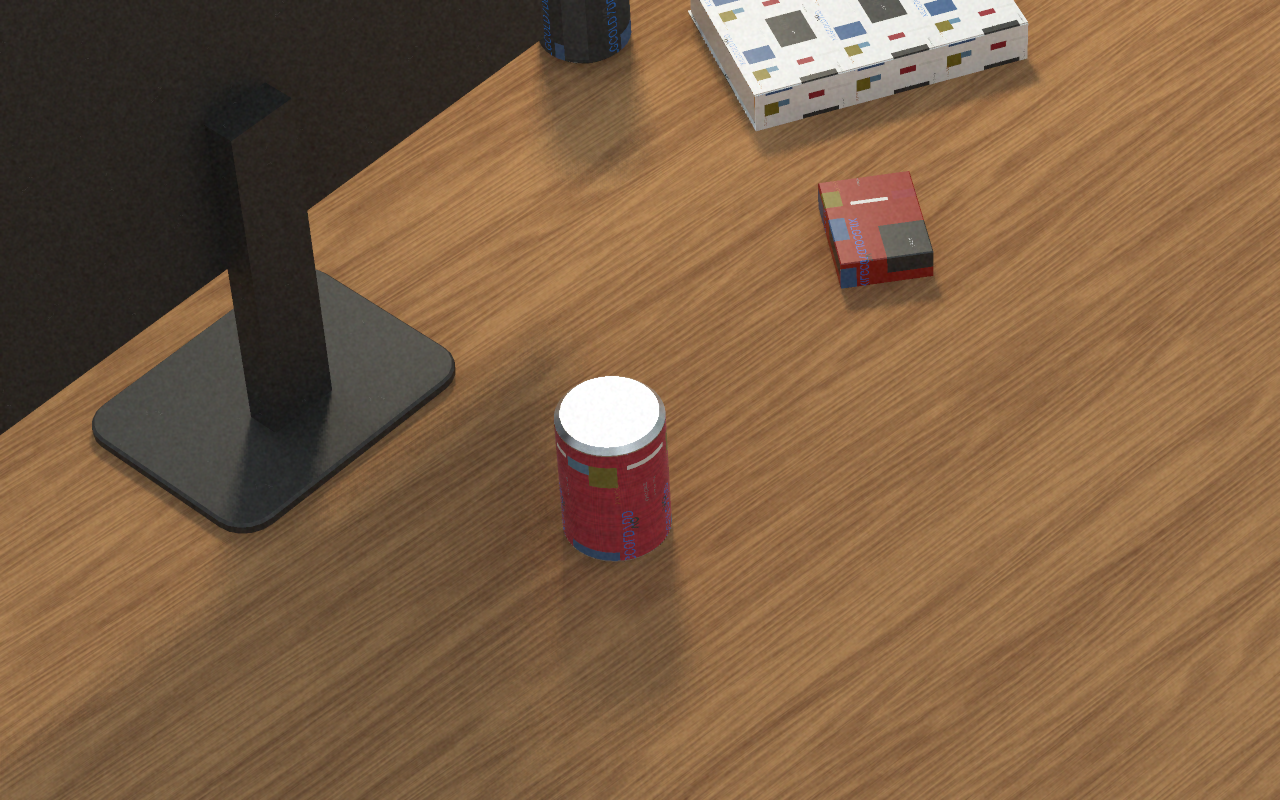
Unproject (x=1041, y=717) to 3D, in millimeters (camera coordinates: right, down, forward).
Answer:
(259, 205, 2688)

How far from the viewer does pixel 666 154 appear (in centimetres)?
309.0

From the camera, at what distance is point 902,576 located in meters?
2.78

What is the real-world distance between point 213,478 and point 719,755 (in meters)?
0.43

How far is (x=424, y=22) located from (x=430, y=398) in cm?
26.6

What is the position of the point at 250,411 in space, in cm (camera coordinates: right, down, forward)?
(-27.1, 0.8, 289.7)

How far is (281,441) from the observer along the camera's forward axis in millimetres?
2883

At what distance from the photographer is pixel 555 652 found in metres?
2.75

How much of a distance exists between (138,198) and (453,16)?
0.29m

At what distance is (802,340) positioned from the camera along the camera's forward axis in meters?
2.94

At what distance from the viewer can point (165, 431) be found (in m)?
2.90

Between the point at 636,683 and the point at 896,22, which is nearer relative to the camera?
the point at 636,683

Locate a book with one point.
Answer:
(850, 49)

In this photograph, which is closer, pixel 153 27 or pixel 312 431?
pixel 153 27

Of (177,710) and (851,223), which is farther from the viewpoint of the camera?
(851,223)

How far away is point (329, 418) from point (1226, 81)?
0.74 meters

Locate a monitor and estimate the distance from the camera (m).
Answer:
[206, 186], 2.744 m

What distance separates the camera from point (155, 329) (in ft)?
9.79

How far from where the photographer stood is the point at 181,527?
9.327ft
